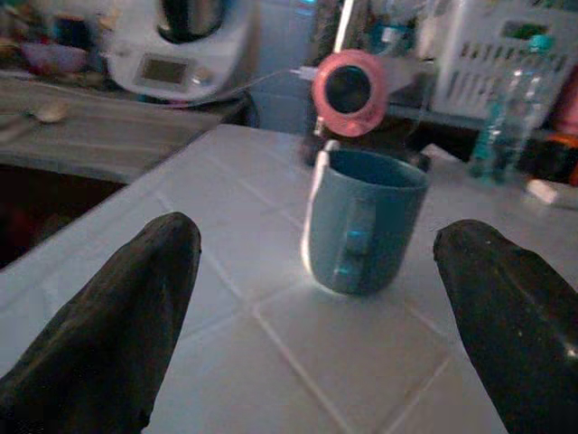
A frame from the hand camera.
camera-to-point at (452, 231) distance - 9.4 cm
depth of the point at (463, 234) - 8.8 cm
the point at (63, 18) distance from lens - 89.8 cm
